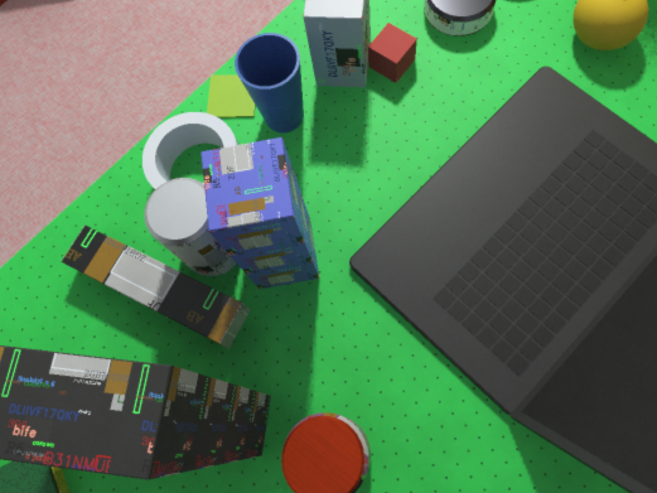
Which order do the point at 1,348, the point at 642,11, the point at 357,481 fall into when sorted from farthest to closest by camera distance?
the point at 642,11 → the point at 357,481 → the point at 1,348

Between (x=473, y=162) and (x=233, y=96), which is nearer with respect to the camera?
(x=473, y=162)

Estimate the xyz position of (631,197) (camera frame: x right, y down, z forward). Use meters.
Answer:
(0.321, -0.052, 0.617)

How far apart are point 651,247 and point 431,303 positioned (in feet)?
0.77

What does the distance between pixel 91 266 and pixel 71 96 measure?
1266 mm

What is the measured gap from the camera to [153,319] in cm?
63.7

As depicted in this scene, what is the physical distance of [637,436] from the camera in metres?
0.45

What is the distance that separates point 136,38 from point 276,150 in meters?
1.48

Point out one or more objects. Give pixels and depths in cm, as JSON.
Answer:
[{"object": "can", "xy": [186, 226], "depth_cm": 53.3}, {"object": "box", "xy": [156, 286], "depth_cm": 60.8}]

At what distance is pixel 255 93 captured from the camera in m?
0.60

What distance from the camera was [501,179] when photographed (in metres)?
0.64

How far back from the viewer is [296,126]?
0.69 metres

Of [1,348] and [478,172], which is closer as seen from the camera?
[1,348]

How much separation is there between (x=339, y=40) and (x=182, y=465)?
446 mm

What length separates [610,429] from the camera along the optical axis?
47.4 centimetres

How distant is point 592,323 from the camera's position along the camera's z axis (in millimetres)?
581

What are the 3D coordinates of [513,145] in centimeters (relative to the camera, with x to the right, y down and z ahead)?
(20.6, -11.2, 64.7)

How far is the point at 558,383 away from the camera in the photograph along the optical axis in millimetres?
551
